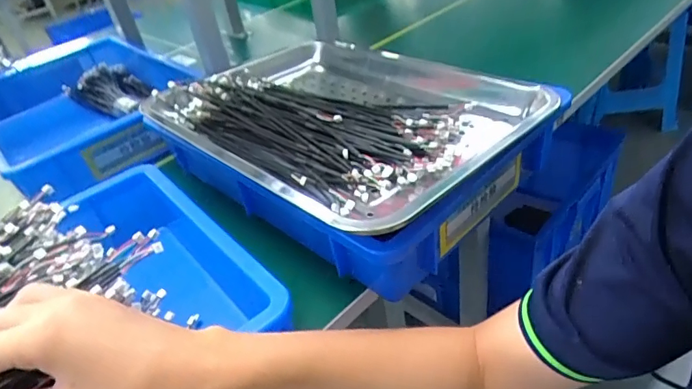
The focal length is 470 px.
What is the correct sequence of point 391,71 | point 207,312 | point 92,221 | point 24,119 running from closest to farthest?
1. point 207,312
2. point 92,221
3. point 391,71
4. point 24,119

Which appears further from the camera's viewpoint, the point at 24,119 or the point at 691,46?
the point at 691,46

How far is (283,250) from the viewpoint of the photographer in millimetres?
489

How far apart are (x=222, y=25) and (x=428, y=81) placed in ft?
2.61

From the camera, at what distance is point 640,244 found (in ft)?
0.80

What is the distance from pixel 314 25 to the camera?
1.01 m

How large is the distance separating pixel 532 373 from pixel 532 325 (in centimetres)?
5.0

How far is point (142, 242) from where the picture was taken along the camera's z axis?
33.2 cm

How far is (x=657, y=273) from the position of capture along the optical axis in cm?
23.6

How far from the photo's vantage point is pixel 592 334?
0.860ft

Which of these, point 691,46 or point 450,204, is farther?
point 691,46

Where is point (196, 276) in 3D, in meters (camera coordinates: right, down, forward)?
(-0.149, 0.082, 0.473)

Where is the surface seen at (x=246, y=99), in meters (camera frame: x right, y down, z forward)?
(-0.109, -0.103, 0.518)

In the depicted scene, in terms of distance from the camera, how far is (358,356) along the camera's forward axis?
0.30 meters

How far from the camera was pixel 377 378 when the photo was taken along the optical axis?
0.30 metres

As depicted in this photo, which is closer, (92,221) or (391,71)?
(92,221)

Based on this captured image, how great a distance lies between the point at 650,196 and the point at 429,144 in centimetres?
20.2

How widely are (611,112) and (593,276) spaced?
1.39m

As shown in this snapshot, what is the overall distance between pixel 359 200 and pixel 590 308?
0.601ft

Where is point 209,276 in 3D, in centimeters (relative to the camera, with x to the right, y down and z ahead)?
(-13.4, 8.0, 46.3)

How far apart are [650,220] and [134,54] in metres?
0.93

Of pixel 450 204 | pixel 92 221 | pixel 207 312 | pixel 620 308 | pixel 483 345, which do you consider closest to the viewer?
pixel 620 308

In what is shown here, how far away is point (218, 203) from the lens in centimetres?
56.7
